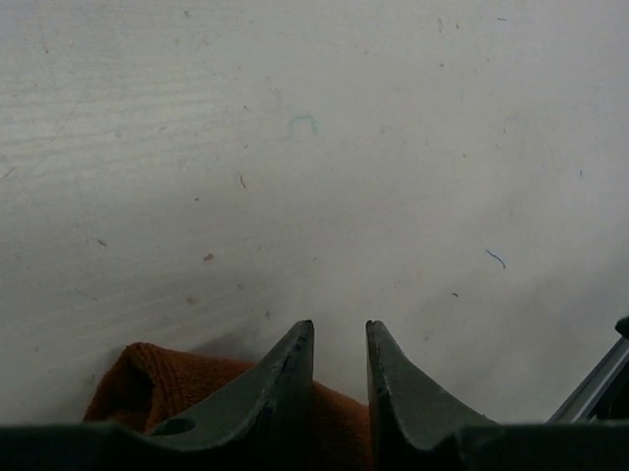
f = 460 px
[INFO] the brown cloth near [153, 383] horizontal side vs hand: left
